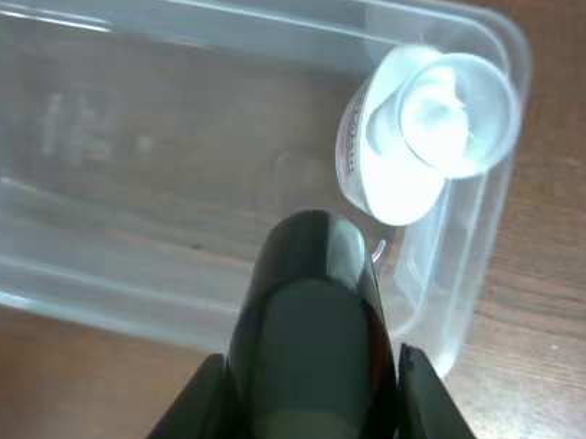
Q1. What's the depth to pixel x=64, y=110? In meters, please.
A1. The camera is 0.262 m from pixel x=64, y=110.

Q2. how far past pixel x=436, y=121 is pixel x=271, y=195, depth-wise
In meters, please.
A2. That's about 0.134 m.

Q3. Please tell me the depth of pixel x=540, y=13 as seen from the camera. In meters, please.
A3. Roughly 0.241 m.

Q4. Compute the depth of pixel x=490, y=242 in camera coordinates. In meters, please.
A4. It's 0.257 m away.

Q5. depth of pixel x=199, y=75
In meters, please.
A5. It's about 0.255 m away.

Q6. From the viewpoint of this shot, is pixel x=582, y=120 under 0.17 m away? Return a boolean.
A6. false

